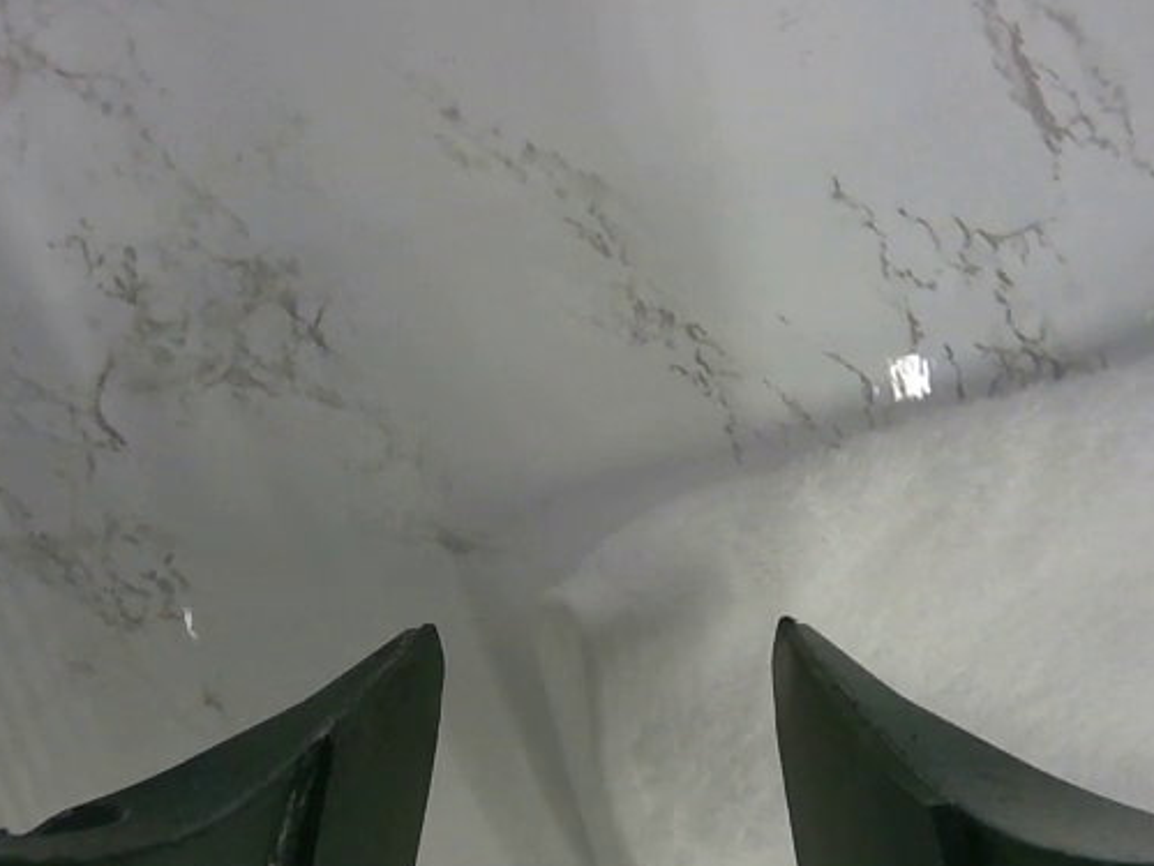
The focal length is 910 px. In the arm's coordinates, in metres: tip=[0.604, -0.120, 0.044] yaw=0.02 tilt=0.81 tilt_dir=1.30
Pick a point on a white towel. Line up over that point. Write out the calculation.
White towel: pixel (1085, 564)
Where the gripper would land: (564, 616)
Error right in the picture ≈ 0.129 m
Error up in the picture ≈ 0.003 m
Picture right, in the arm's axes = (cos(yaw), sin(yaw)) = (cos(0.02), sin(0.02)) = (1.000, 0.020)
Picture up, in the arm's axes = (-sin(yaw), cos(yaw)) = (-0.020, 1.000)
Move = error right * picture right + error up * picture up = 0.129 * (1.000, 0.020) + 0.003 * (-0.020, 1.000) = (0.129, 0.006) m
Goal = tip + move = (0.604, -0.120) + (0.129, 0.006) = (0.733, -0.114) m
Length of the move = sqrt(0.129^2 + 0.006^2) = 0.129 m
Already lined up (within 0.02 m)? 0.129 >= 0.02, so no
